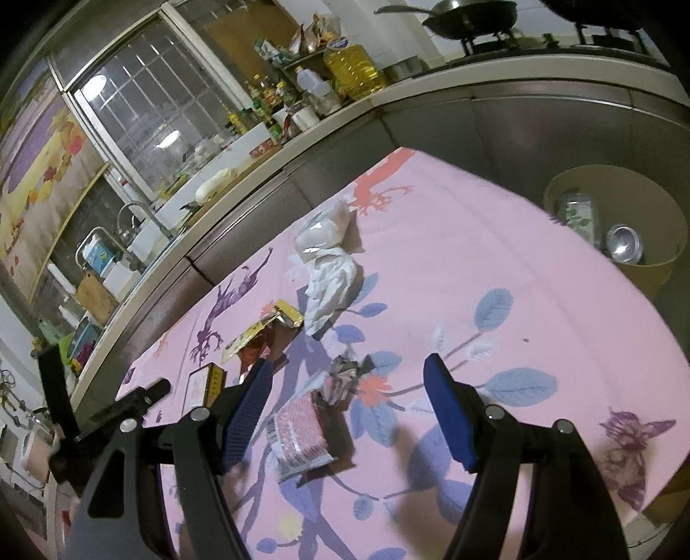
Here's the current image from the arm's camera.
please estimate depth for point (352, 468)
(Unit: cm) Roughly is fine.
16 cm
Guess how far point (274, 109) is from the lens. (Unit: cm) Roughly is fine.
101 cm
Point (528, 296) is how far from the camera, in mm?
163 mm
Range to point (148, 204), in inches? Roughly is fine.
39 in
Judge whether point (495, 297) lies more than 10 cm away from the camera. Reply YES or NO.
YES
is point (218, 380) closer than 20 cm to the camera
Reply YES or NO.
NO
